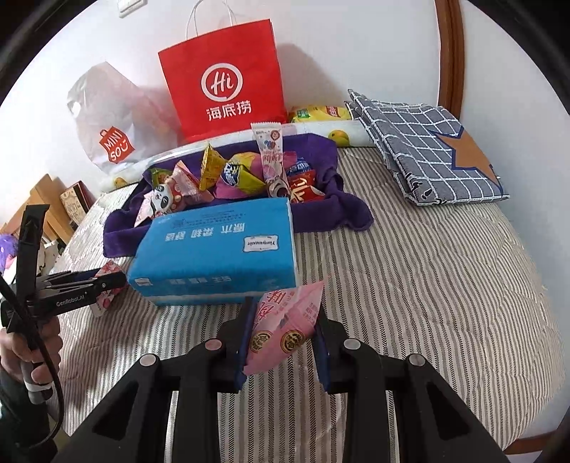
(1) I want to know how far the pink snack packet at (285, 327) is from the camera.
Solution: About 8.8 centimetres
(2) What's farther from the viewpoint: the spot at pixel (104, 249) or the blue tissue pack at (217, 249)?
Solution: The spot at pixel (104, 249)
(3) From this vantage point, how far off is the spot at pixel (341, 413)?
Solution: About 12.8 centimetres
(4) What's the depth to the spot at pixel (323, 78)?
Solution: About 41.1 centimetres
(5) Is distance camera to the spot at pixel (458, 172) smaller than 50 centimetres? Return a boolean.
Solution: True
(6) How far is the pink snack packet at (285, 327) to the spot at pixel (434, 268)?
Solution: About 20.0 centimetres
